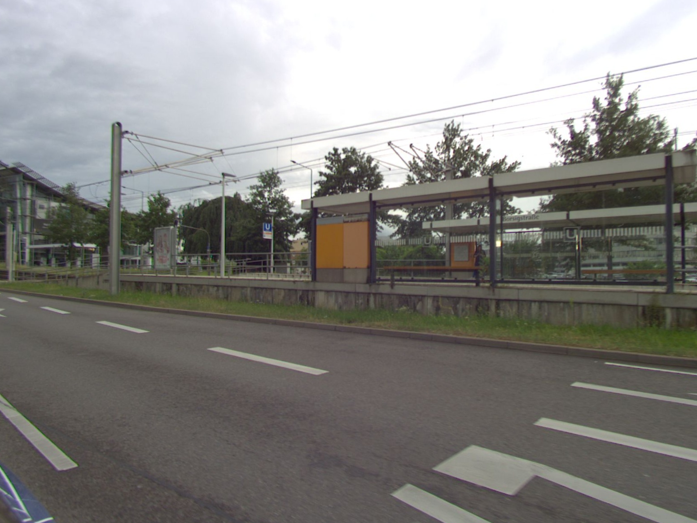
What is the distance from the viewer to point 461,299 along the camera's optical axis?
442 inches

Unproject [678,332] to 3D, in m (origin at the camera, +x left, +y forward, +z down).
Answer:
(-6.18, 8.19, 1.30)

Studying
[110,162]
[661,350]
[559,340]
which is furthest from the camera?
[110,162]

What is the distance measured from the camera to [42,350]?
8396 mm

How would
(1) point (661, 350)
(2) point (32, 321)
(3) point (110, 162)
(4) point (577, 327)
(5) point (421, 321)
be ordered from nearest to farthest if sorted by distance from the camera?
(1) point (661, 350)
(4) point (577, 327)
(5) point (421, 321)
(2) point (32, 321)
(3) point (110, 162)

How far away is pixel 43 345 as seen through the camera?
8834 millimetres

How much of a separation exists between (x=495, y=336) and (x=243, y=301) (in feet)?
33.1

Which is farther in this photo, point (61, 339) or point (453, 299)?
point (453, 299)

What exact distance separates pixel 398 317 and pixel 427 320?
796 mm

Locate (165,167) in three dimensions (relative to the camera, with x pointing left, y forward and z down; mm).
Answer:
(8484, 21123, -4277)

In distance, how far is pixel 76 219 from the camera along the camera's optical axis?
69.7 metres

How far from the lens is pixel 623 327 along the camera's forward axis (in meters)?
8.80

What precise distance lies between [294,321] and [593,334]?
676cm

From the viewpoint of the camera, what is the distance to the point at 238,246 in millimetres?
53115

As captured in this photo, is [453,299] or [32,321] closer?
[453,299]

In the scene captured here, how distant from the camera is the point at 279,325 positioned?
452 inches

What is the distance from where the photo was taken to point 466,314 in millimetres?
11091

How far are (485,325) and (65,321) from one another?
11.3 m

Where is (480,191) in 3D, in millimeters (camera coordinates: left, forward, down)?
(-3401, 11398, -1737)

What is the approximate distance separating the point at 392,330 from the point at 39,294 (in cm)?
1921

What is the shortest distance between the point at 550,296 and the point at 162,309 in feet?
38.5

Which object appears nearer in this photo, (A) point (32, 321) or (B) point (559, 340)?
(B) point (559, 340)

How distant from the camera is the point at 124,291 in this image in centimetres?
2153
